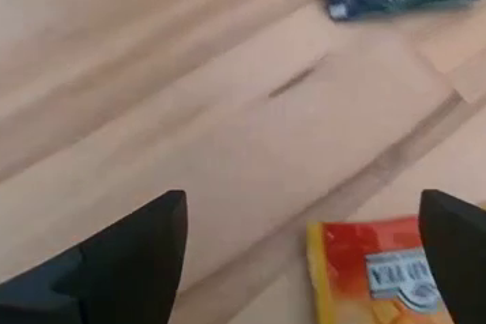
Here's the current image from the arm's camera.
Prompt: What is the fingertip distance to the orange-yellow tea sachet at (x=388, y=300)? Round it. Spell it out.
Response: Four centimetres.

